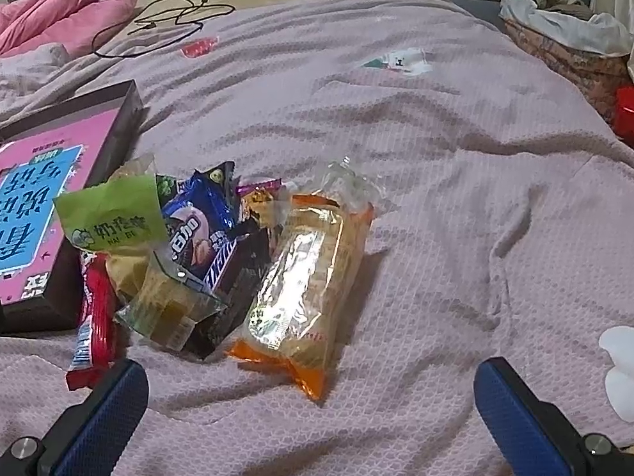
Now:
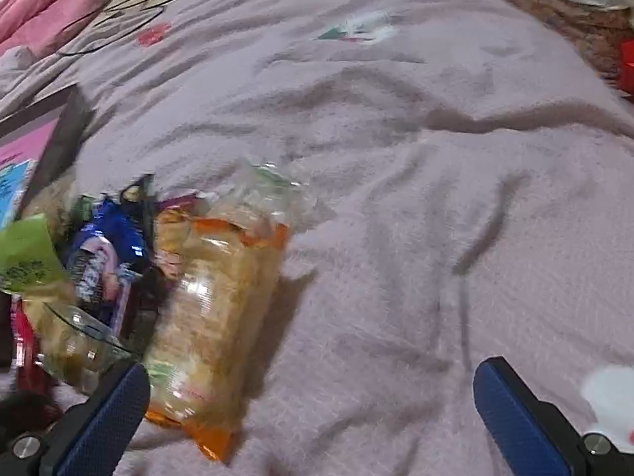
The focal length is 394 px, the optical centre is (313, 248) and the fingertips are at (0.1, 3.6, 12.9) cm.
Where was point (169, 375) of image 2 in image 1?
[275, 319]
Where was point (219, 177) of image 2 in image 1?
[295, 171]
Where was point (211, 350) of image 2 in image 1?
[320, 295]
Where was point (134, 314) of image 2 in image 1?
[238, 270]
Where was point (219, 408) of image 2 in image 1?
[322, 349]
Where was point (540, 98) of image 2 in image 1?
[554, 129]
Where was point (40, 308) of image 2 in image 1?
[127, 266]
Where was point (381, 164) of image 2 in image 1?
[432, 171]
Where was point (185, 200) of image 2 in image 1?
[266, 185]
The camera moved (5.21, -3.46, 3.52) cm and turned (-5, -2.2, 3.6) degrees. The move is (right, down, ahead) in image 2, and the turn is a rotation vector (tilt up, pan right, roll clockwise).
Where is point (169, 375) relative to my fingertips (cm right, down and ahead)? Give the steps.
In image 1: (275, 319)
Lens distortion: too large to triangulate
Estimated depth ≈ 15.1 cm
Right of the camera ≈ -6.1 cm
Down from the camera ≈ 5.3 cm
From the fingertips = (right, down, depth) − fingertips = (-6.1, 5.3, 15.1) − (0.1, 3.6, 12.9) = (-6.2, 1.7, 2.2) cm
Between the fingers? no
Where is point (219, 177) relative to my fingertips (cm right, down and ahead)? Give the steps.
In image 1: (295, 171)
Lens distortion: small
Corrected for the turn = (295, 171) rotated by (5, 2.2, -3.6) degrees = (304, 136)
Parallax in x = 304 − 219 = 85 px
Pixels from centre = 304 − 313 = -9 px
Depth = (focal length × move right − pixels from centre × move ahead) / parallax = (394 × 5.21 − (-9) × 3.52) / 85 = (2052.74 − (-31.68)) / 85 = 2084.42 / 85 = 24.5 cm
Right of the camera ≈ -6.0 cm
Down from the camera ≈ -4.5 cm
From the fingertips = (right, down, depth) − fingertips = (-6.0, -4.5, 24.5) − (0.1, 3.6, 12.9) = (-6.1, -8.1, 11.6) cm
Between the fingers? no
